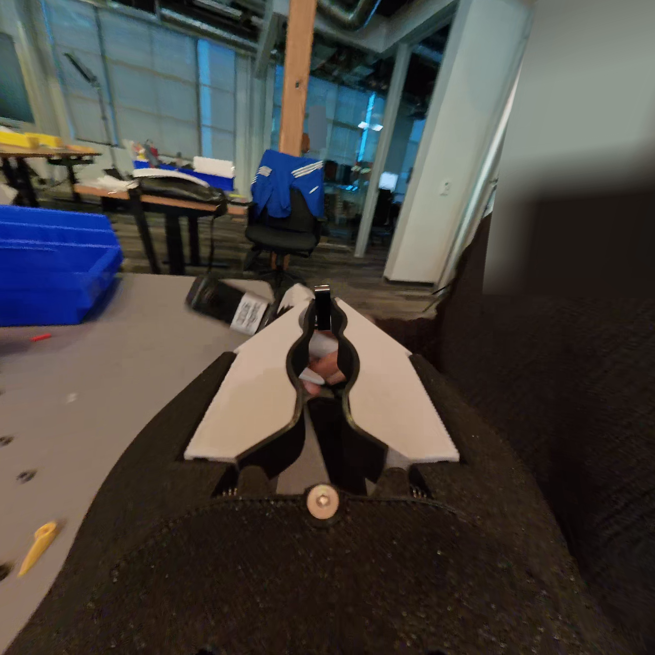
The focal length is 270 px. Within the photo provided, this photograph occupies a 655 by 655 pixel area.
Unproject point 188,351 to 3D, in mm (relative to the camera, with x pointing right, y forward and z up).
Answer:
(-178, 351, -31)

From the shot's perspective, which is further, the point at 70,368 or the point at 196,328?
the point at 196,328

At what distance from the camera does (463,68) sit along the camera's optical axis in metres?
2.278

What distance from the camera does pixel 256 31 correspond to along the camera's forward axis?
4447 mm

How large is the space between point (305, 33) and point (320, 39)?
259.2 cm

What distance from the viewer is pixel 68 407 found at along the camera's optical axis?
25.2 cm

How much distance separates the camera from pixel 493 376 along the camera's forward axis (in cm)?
23.6

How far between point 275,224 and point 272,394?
239.6 cm

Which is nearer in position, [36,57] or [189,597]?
[189,597]

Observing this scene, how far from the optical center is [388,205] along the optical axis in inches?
175.00

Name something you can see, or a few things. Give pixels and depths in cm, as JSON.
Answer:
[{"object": "blue jacket", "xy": [287, 188], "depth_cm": 214.8}, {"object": "wooden post", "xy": [297, 71], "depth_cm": 219.1}, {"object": "blue bin", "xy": [53, 262], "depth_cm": 30.8}, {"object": "white label", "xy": [249, 314], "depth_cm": 31.3}, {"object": "grey table", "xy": [106, 372], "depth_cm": 29.7}]

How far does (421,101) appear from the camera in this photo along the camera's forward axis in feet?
12.928

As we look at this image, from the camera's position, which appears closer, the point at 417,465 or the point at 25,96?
the point at 417,465

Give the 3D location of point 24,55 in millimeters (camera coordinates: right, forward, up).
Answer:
(-4635, 4198, 4161)

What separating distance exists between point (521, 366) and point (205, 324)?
39.1 centimetres

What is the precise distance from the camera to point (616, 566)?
0.498 feet

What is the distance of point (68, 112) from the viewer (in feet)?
15.971

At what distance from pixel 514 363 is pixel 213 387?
0.233 m
